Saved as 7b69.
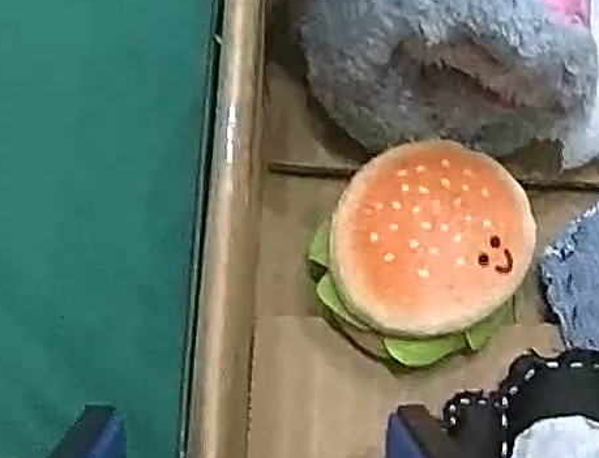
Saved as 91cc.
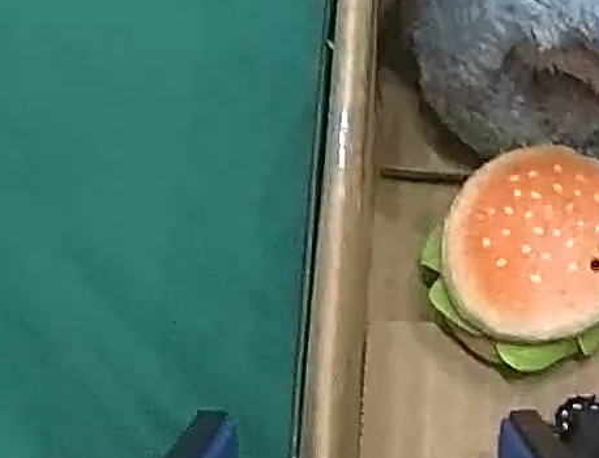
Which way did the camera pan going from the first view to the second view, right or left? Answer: left
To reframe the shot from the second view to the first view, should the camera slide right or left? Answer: right
